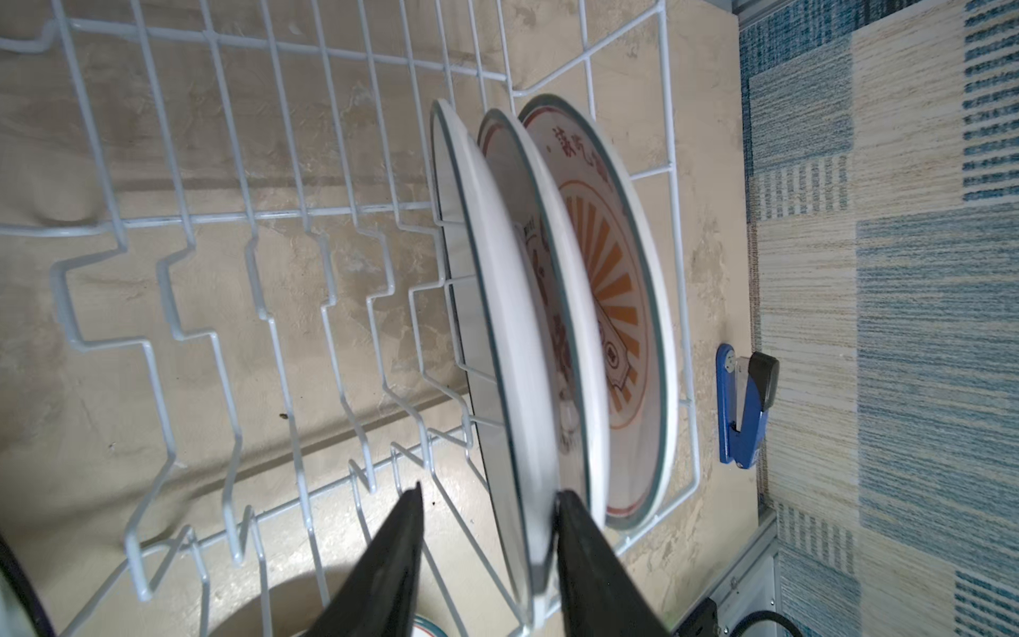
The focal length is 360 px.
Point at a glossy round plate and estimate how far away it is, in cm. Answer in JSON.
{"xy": [581, 160], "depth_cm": 12.9}
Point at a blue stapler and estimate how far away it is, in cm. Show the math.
Location: (748, 377)
Edge pixels: (734, 460), (748, 358)
Span in pixels = √((748 - 734)² + (460 - 358)²) = 103 px
Actual span ≈ 13.4 cm
Depth = focal length × actual span / span in pixels = 360 × 13.4 / 103 = 46.8 cm
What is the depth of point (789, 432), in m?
0.561
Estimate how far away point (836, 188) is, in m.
0.471
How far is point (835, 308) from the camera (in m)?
0.491
